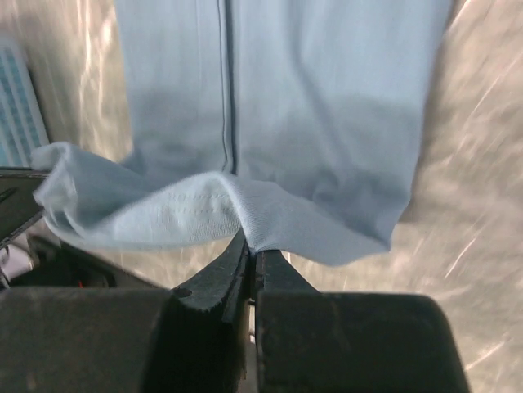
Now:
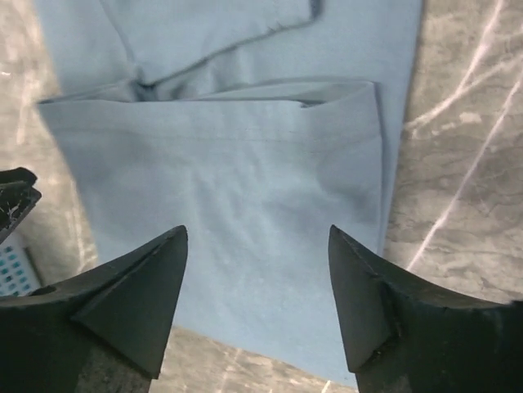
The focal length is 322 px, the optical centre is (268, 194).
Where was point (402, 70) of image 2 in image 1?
out of view
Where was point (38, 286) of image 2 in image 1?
[38, 112]
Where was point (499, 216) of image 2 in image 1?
out of view
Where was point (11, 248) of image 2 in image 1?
[12, 55]
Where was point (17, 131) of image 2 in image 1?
out of view
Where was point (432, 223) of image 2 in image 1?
out of view
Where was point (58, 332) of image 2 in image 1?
on the gripper
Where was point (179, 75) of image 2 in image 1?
out of view
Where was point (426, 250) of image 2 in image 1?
out of view
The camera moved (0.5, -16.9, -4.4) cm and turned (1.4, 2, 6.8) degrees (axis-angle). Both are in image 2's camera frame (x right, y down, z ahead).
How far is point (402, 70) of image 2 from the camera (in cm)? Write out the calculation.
In image 1: out of view, so can't triangulate
Depth by eye ~ 15.6 cm
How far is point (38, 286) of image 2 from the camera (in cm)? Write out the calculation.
In image 1: (38, 112)
Lens distortion: small
Without the rotation = (38, 112) rotated by (-1.4, -2, -6.8) degrees = (14, 147)
Parallax in y = 147 - 286 = -139 px
Pixels from centre = 147 - 194 = -47 px
Depth = (focal length * move down - pixels from centre * move ahead) / parallax = (322 * (-16.9) - (-47) * (-4.4)) / (-139) = (-5441.8 - 206.8) / (-139) = -5648.6 / (-139) = 40.6 cm
